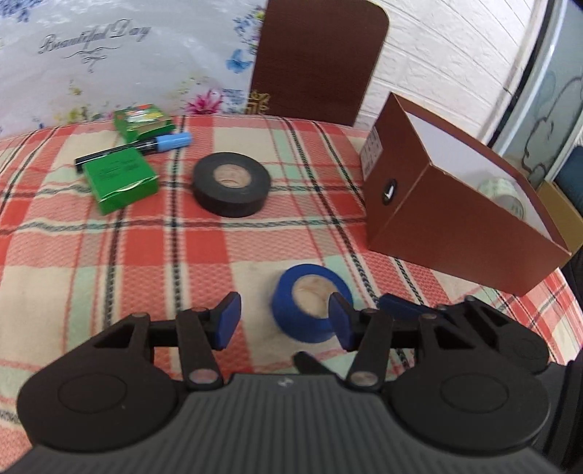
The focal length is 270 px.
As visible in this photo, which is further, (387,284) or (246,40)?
(246,40)

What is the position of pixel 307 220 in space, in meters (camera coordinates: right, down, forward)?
(0.022, -0.013, 0.248)

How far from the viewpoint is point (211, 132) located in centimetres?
30.4

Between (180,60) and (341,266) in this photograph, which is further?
(180,60)

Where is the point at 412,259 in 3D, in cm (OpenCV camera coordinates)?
(12.4, 2.3, 23.9)

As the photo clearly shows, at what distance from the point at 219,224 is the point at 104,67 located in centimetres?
28.0

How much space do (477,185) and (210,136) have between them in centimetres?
39.2

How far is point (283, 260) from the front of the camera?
8.22 inches

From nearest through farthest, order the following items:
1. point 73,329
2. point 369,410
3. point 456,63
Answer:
point 369,410, point 73,329, point 456,63

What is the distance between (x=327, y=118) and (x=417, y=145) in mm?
268

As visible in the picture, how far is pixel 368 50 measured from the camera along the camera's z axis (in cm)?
34.5

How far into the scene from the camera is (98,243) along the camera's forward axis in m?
0.170

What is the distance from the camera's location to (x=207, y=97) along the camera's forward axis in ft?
1.116

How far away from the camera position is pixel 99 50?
0.743 ft

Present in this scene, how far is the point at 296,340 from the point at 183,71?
13.62 inches

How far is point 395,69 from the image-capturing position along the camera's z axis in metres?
0.402

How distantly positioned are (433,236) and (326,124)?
10.35 inches

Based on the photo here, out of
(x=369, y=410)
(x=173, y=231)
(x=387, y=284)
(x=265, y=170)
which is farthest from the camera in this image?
(x=265, y=170)

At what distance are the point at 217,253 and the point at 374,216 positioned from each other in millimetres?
148

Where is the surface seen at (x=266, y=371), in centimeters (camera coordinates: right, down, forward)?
(-1.0, 8.1, 14.7)

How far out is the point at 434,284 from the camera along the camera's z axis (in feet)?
0.765

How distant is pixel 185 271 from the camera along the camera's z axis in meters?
0.178

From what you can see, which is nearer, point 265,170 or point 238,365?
point 238,365
